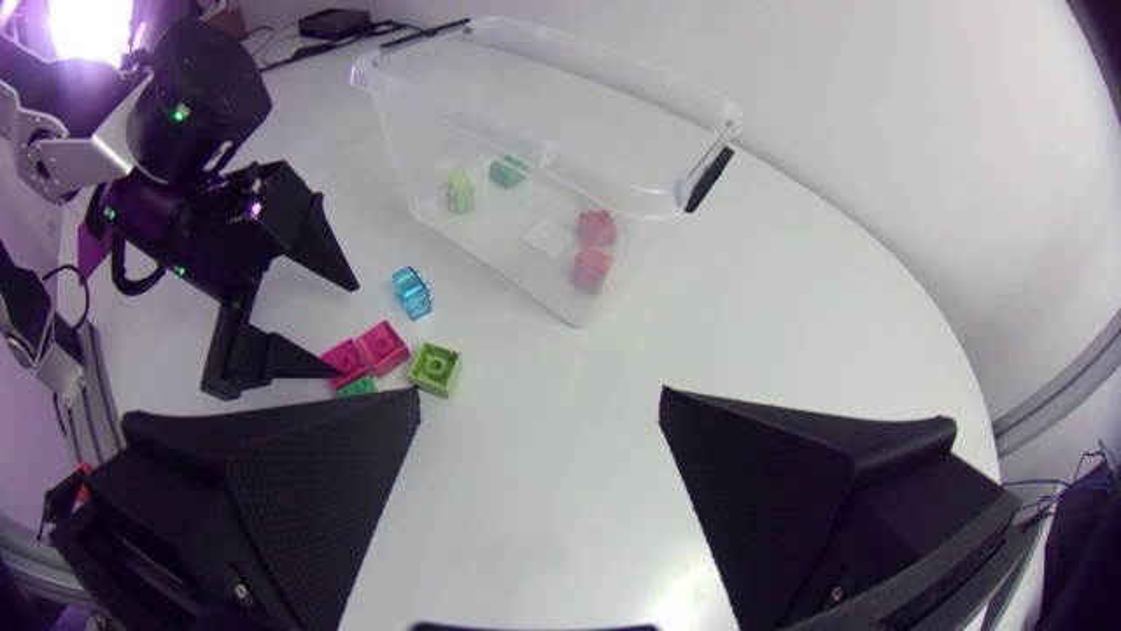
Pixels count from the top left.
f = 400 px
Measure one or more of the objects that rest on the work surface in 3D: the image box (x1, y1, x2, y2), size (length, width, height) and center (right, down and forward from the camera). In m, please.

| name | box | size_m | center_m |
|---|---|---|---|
| blue translucent toy block | [392, 266, 433, 321] | [0.034, 0.024, 0.030] | [-0.126, -0.015, 0.324] |

